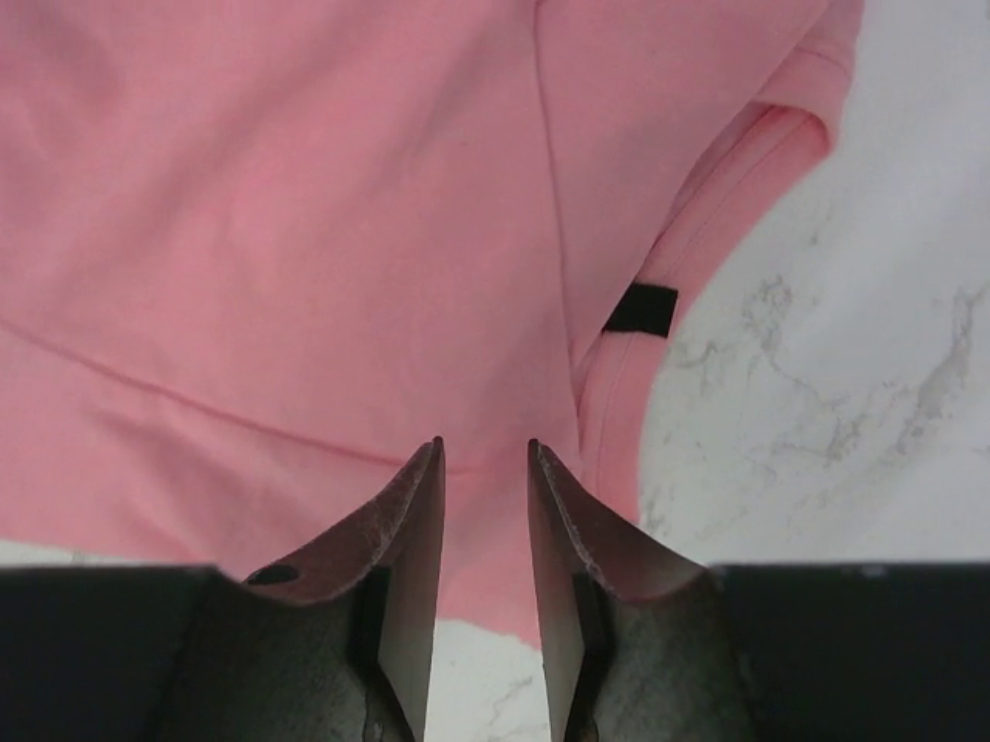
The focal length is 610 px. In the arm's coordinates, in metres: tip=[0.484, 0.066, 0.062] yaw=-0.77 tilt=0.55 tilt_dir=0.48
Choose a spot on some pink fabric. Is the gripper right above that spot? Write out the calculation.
Pink fabric: pixel (314, 238)
Where the gripper would land: (457, 389)
Gap right in the image ≈ -0.040 m
Gap up in the image ≈ 0.047 m
Image right, in the arm's axes = (cos(yaw), sin(yaw)) = (cos(-0.77), sin(-0.77)) = (0.718, -0.696)
Image up, in the arm's axes = (-sin(yaw), cos(yaw)) = (0.696, 0.718)
Move = gap right × image right + gap up × image up = -0.040 × (0.718, -0.696) + 0.047 × (0.696, 0.718) = (0.004, 0.062) m
New position = tip + move = (0.484, 0.066) + (0.004, 0.062) = (0.488, 0.128) m
Distance to move = √(0.004² + 0.062²) = 0.062 m
Lined up (within 0.02 m)? 0.062 ≥ 0.02, so no
